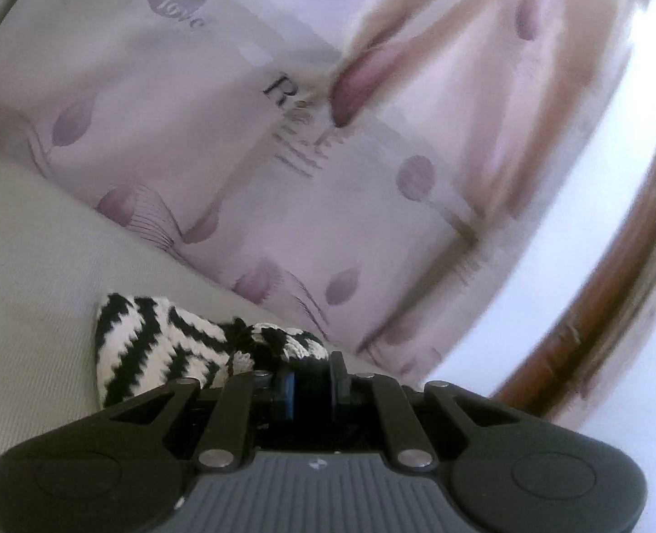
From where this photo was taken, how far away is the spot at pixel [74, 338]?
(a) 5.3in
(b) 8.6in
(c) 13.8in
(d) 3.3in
b
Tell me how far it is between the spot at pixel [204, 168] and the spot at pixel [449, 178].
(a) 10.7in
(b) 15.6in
b
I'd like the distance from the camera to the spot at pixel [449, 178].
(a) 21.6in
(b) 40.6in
a
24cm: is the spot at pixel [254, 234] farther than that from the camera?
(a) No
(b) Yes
b
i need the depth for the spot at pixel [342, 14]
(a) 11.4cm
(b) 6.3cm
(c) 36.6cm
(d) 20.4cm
c
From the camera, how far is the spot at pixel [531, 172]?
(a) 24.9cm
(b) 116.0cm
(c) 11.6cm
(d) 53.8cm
d
